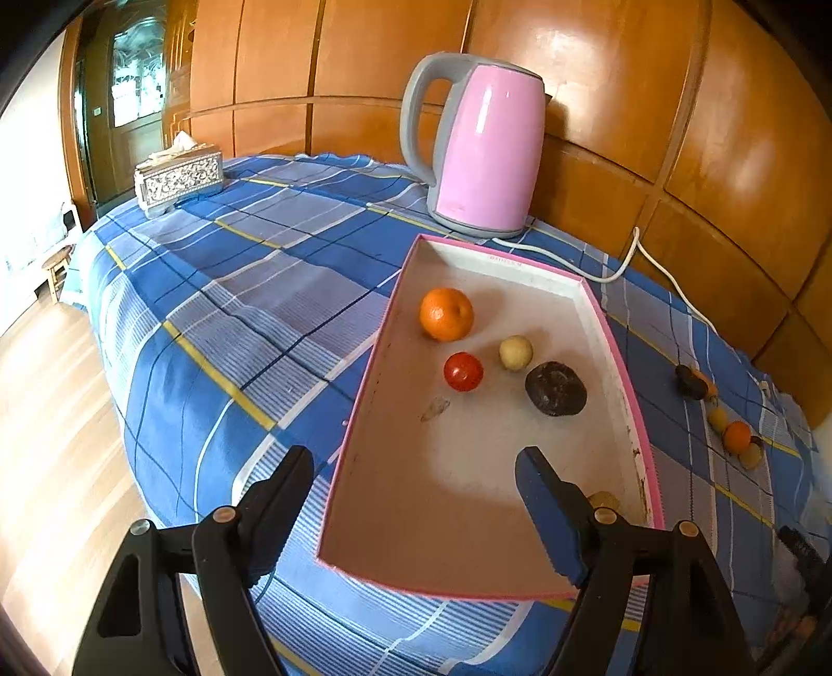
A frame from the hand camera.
### Quick one: the dark wrinkled fruit seen at column 556, row 388 or the pink kettle seen at column 481, row 179, which is farther out from the camera?
A. the pink kettle
B. the dark wrinkled fruit
A

### Estimate depth: the red tomato seen at column 463, row 369.
A. 199 mm
B. 650 mm
C. 360 mm
A

### distance from camera to the tan fruit seen at column 515, row 350?
A. 221 mm
B. 138 mm
C. 87 mm
D. 54 mm
A

### I need the width of the red tomato seen at column 463, row 369.
A. 53 mm
B. 25 mm
B

